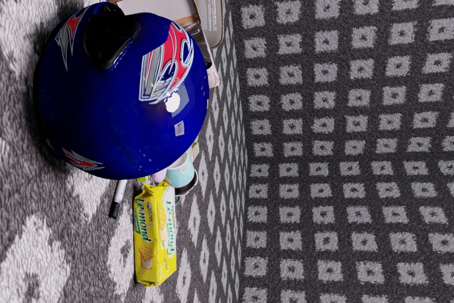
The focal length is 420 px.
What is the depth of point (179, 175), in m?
1.06
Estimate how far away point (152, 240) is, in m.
0.98
